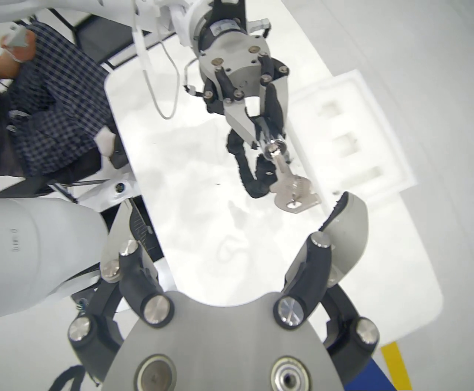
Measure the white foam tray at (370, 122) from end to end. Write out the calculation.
Physical size ~ 31.7 cm
Edges: (321, 79), (376, 202)
Size in pixels = sqrt((376 - 321)**2 + (202 - 79)**2) = 135 px
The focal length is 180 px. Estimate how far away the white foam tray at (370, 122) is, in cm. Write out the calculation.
Depth = focal length * physical size / size in pixels = 180 * 31.7 / 135 = 42.3 cm
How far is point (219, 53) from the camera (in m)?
0.179
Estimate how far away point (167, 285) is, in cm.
71.9
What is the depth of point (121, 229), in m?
0.094
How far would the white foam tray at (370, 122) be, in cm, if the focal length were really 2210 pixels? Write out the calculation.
Depth = focal length * physical size / size in pixels = 2210 * 31.7 / 135 = 518.9 cm
